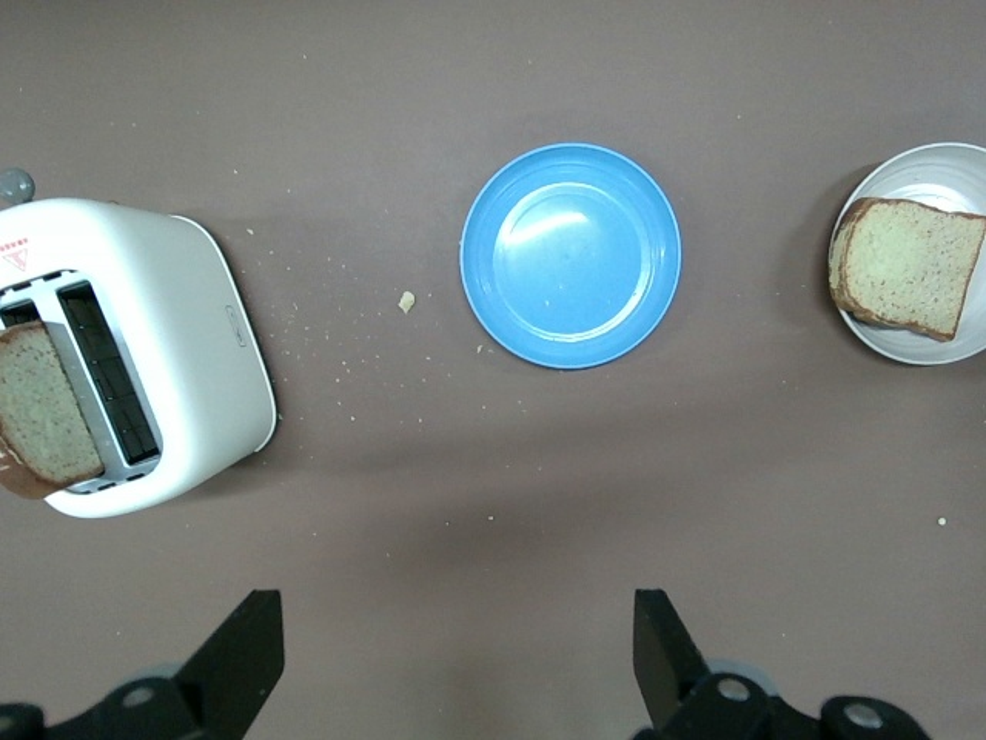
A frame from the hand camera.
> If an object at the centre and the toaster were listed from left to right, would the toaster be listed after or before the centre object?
before
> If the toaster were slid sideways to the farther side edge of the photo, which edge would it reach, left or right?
right
